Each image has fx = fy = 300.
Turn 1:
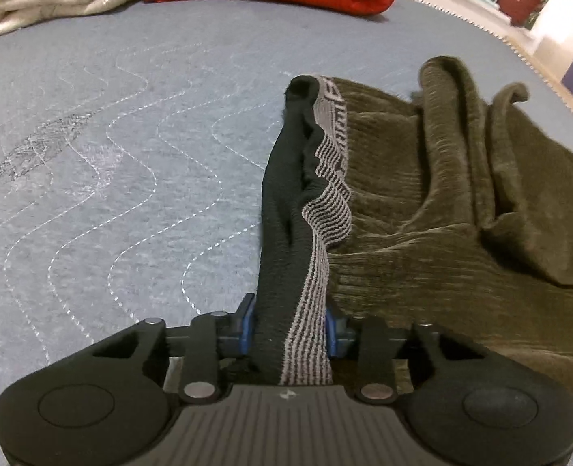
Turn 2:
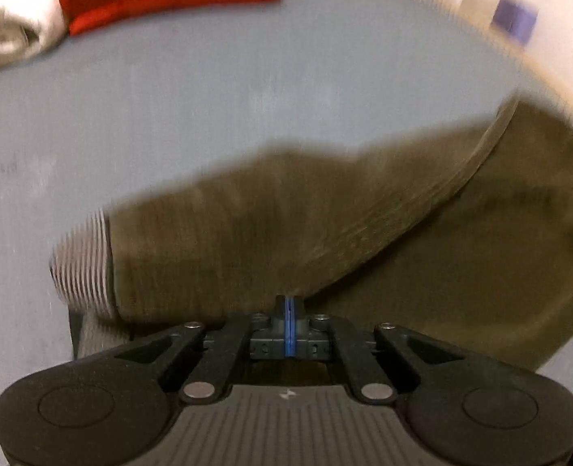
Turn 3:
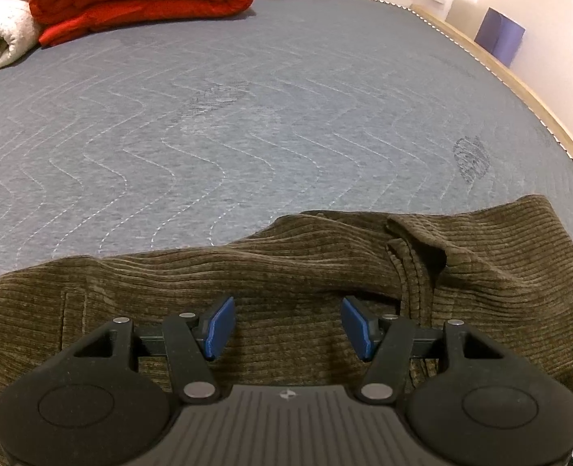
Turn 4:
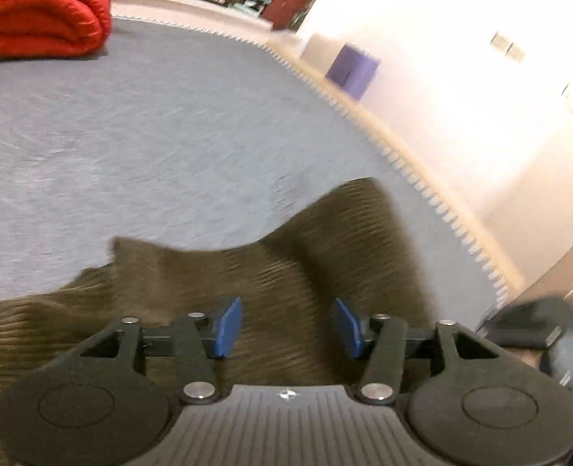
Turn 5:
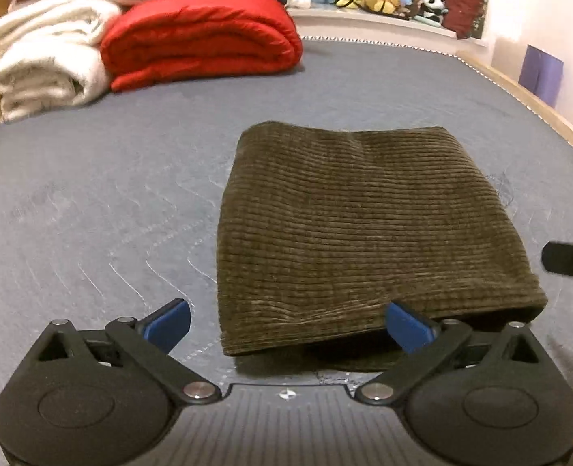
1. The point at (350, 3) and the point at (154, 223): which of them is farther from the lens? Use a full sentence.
Depth comparison of the point at (350, 3) and the point at (154, 223): the farther is the point at (350, 3).
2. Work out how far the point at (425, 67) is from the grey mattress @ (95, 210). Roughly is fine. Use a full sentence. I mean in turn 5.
The grey mattress @ (95, 210) lies at a distance from the point at (425, 67) of about 44 inches.
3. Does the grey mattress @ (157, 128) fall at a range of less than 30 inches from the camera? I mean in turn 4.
Yes.
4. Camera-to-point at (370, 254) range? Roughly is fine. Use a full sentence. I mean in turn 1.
The point at (370, 254) has a depth from the camera of 7 inches.
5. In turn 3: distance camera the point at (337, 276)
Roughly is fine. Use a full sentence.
The depth of the point at (337, 276) is 8 inches.
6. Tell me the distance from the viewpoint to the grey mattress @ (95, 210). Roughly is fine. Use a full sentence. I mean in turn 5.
The distance between the lens and the grey mattress @ (95, 210) is 16 inches.
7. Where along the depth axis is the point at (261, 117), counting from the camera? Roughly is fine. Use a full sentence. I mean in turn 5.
Measured from the camera, the point at (261, 117) is 23 inches away.
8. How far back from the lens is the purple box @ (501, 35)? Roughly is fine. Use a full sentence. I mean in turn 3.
The picture puts the purple box @ (501, 35) at a depth of 32 inches.
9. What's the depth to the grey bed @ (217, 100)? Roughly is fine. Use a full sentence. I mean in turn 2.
The grey bed @ (217, 100) lies at roughly 14 inches from the camera.
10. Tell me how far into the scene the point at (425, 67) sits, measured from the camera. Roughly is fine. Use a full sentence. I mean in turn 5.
The picture puts the point at (425, 67) at a depth of 36 inches.
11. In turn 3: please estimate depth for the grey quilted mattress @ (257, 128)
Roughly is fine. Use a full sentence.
The range from the camera to the grey quilted mattress @ (257, 128) is 14 inches.
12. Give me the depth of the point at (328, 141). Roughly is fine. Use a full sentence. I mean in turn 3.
From where the picture was taken, the point at (328, 141) is about 14 inches away.
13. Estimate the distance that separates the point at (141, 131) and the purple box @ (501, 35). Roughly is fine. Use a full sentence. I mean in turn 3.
The purple box @ (501, 35) lies at a distance from the point at (141, 131) of about 54 inches.
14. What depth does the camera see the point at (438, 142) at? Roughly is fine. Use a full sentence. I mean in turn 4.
From the lens, the point at (438, 142) is about 44 inches away.
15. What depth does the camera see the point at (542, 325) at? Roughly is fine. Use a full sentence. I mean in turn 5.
The picture puts the point at (542, 325) at a depth of 10 inches.
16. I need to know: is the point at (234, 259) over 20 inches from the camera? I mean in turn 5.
No.
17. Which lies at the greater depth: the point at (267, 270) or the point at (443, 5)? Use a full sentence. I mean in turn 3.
Of the point at (267, 270) and the point at (443, 5), the camera is farther from the point at (443, 5).
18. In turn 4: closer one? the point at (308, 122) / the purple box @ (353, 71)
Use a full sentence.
Of the two, the point at (308, 122) and the purple box @ (353, 71), the one nearest the camera is the point at (308, 122).
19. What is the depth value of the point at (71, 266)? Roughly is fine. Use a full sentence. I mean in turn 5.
From the lens, the point at (71, 266) is about 13 inches away.
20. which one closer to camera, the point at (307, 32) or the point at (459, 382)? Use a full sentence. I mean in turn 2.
Of the point at (307, 32) and the point at (459, 382), the shallower in depth is the point at (459, 382).
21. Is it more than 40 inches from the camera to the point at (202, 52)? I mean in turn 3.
No.
